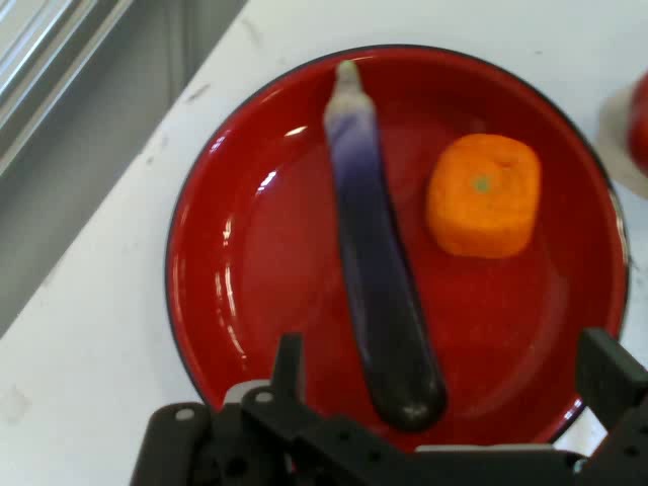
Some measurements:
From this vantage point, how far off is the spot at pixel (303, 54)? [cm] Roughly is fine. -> Around 40 cm.
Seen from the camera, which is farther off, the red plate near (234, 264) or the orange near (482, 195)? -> The red plate, I'd say.
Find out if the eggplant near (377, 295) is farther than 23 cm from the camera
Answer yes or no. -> Yes
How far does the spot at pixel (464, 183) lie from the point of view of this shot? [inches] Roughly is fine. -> It's 12 in away.
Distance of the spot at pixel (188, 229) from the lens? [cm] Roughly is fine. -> Roughly 35 cm.
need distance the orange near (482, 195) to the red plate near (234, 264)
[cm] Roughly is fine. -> Around 15 cm, point to point.
